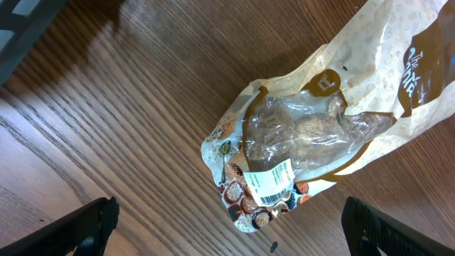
1. Sorting detections by x descending, would the snack bag at (313, 121) come before or after an object sitting exactly at the image centre?
Before.
2. If you cut the photo in half but wanted to keep the part of the snack bag at (313, 121), which half would you throw away, right or left?
Left.
